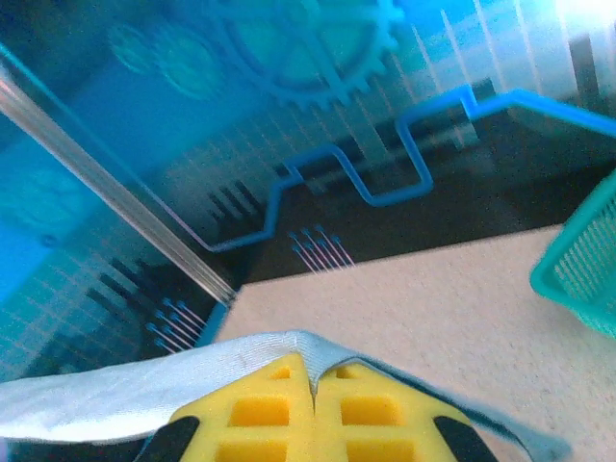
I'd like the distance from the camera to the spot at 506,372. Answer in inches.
20.1 inches
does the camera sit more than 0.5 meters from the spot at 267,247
yes
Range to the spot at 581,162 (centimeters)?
53.9 centimeters
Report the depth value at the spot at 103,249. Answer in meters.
0.853 meters
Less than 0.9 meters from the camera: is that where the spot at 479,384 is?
yes
